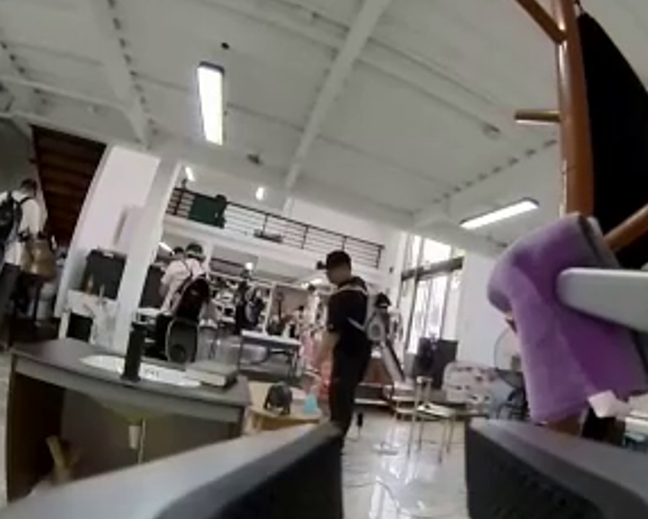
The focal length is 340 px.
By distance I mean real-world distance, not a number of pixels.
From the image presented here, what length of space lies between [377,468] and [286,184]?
320.0cm

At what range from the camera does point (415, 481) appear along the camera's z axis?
2.14 meters

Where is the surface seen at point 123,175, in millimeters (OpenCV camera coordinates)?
(-2697, -1086, 4399)

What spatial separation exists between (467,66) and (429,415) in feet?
9.63

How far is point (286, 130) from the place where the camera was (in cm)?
335.0

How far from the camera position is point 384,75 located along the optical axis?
2.27 meters

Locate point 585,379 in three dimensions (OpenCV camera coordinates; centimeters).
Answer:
(14.7, 7.2, 15.2)

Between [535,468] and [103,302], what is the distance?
4.14 meters

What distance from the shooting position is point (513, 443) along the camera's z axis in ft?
0.23

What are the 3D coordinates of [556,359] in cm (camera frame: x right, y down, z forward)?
(13.6, 6.2, 16.8)

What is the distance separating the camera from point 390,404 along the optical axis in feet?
13.51

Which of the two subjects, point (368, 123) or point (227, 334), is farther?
point (227, 334)

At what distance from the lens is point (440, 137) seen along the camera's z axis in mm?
2792

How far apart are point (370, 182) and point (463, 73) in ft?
6.83

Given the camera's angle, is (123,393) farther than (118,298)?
No

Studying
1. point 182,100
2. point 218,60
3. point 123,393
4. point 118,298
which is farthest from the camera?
point 118,298

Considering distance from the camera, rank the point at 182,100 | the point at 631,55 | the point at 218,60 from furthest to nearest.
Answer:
the point at 182,100 > the point at 218,60 > the point at 631,55

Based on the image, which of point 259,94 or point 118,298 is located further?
point 118,298

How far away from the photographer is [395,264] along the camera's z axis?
15.171 feet

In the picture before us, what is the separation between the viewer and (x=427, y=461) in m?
2.56

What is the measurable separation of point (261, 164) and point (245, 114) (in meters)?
0.82

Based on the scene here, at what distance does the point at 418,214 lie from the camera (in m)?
4.36

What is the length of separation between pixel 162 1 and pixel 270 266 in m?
3.31
